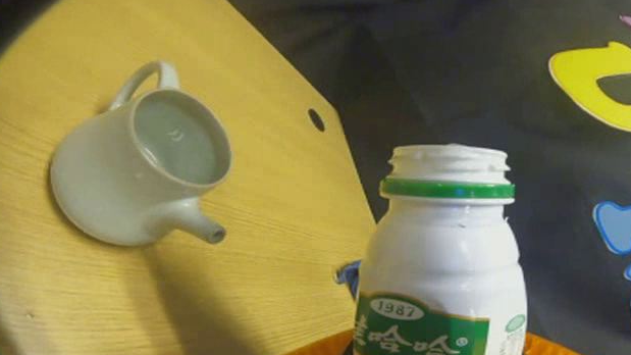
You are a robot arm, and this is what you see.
Please report the distance between the lens and the point at (212,200).

Around 24.7 centimetres.

the camera and the point at (397,283) less than 4 centimetres apart?

No

Distance between the point at (397,283) and the point at (212,200) please

I get 20.1 centimetres.

How far into the scene is the point at (580,45), counting from the camera?

Roughly 37.9 centimetres.

